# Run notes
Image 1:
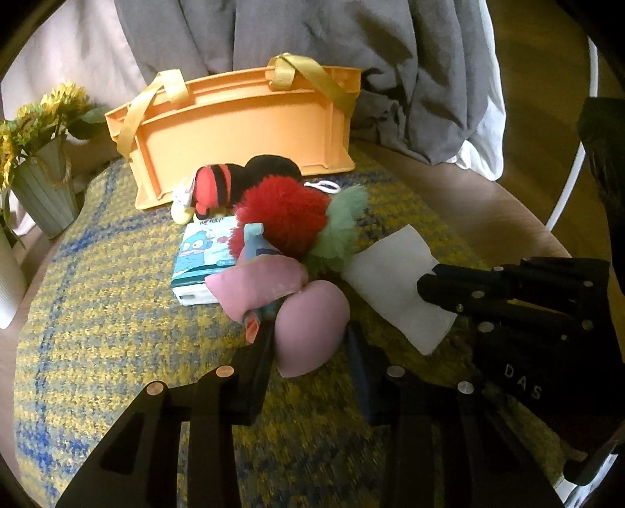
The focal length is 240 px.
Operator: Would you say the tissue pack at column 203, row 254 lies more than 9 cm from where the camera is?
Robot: Yes
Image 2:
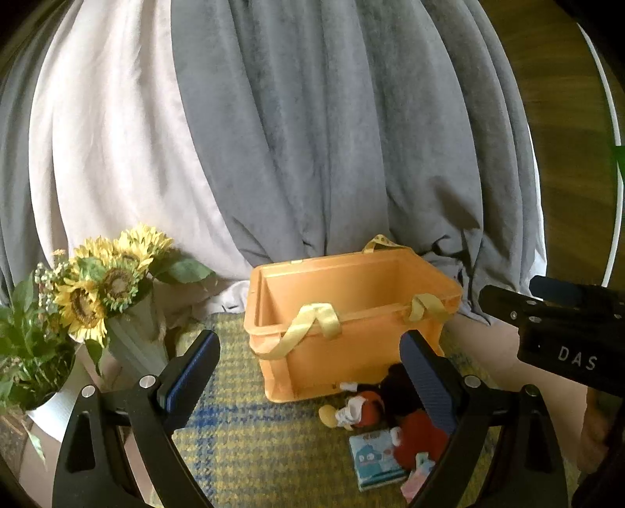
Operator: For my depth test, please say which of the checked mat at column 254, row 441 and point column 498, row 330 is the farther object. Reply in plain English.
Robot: From the camera's viewpoint, the farther of the checked mat at column 254, row 441 and point column 498, row 330 is point column 498, row 330.
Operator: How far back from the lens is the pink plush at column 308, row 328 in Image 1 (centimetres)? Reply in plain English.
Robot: The photo places the pink plush at column 308, row 328 in Image 1 at a depth of 10.4 cm.
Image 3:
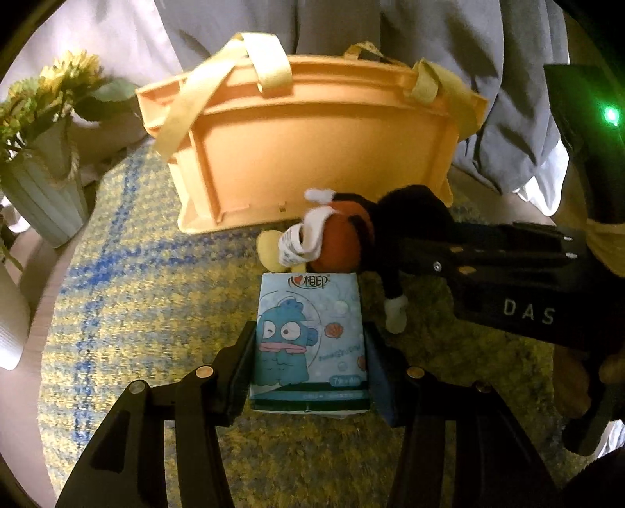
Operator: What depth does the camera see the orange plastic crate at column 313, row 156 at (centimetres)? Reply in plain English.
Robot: The depth at the orange plastic crate at column 313, row 156 is 17.4 cm.
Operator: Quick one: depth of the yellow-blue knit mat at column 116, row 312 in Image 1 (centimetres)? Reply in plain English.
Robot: The camera is separated from the yellow-blue knit mat at column 116, row 312 in Image 1 by 14.9 cm.
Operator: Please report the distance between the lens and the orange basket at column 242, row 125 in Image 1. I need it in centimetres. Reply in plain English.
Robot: Looking through the camera, the orange basket at column 242, row 125 in Image 1 is about 21.7 cm away.
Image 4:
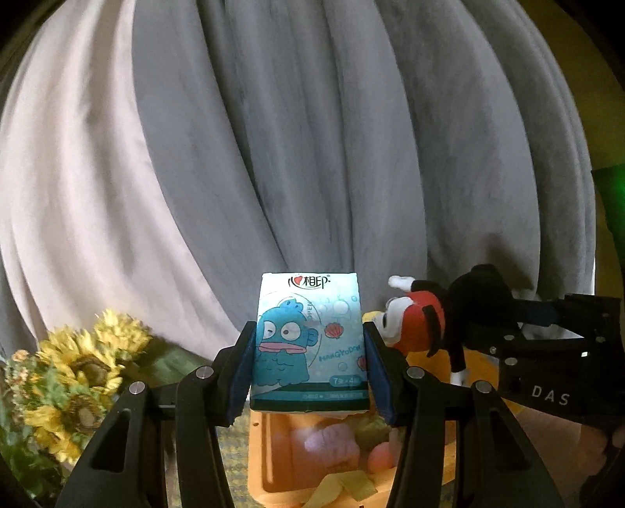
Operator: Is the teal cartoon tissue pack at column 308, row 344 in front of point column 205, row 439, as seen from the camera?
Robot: No
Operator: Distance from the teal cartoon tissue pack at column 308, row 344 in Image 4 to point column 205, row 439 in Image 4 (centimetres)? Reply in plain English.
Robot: The Euclidean distance from point column 205, row 439 in Image 4 to the teal cartoon tissue pack at column 308, row 344 in Image 4 measures 6.3 cm.
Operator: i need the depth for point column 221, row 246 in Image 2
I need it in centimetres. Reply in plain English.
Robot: Relative to the camera, point column 221, row 246 in Image 2 sits at a depth of 48.1 cm.
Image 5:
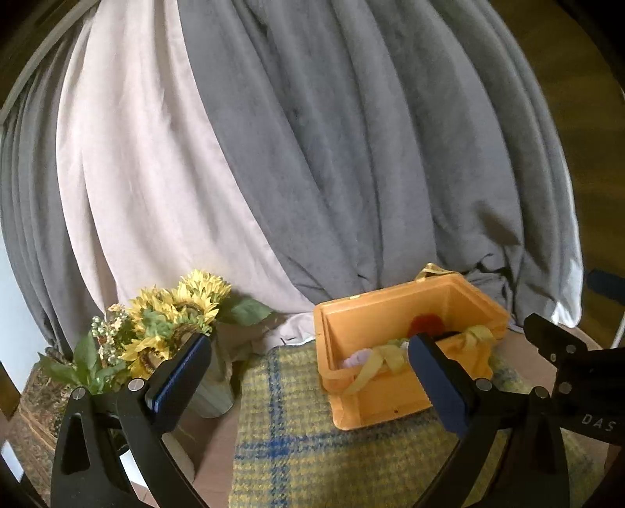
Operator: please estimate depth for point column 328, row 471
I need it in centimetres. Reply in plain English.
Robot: The range from the camera to point column 328, row 471 is 24.5 cm.
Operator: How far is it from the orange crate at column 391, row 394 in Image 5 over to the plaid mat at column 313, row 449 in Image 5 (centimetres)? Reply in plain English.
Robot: The straight-line distance between the orange crate at column 391, row 394 in Image 5 and the plaid mat at column 313, row 449 in Image 5 is 14.6 cm.
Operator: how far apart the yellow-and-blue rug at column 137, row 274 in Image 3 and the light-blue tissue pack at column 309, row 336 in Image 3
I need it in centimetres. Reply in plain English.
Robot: The yellow-and-blue rug at column 137, row 274 in Image 3 and the light-blue tissue pack at column 309, row 336 in Image 3 sit about 16.9 cm from each other.
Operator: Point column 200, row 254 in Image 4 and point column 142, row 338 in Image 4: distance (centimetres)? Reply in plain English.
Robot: Between point column 200, row 254 in Image 4 and point column 142, row 338 in Image 4, the distance is 14.2 cm.
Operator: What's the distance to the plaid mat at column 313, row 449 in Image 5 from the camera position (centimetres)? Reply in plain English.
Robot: The camera sees the plaid mat at column 313, row 449 in Image 5 at a depth of 28.7 cm.
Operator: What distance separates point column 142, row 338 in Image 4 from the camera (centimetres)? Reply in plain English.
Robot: From where the picture was taken, point column 142, row 338 in Image 4 is about 25.3 cm away.
